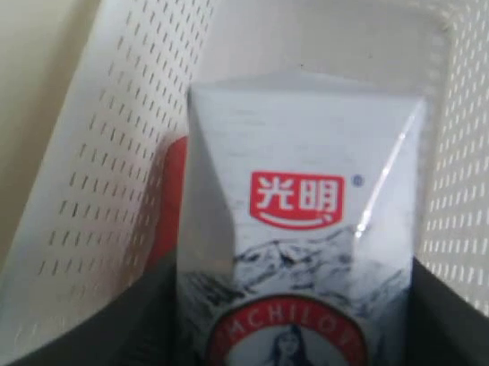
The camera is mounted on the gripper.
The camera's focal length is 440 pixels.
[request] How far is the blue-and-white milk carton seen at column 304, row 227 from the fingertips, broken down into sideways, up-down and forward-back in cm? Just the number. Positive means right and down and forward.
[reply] (0, -3, -3)
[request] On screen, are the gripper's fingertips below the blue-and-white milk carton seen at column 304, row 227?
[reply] yes
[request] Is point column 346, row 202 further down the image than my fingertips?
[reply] no
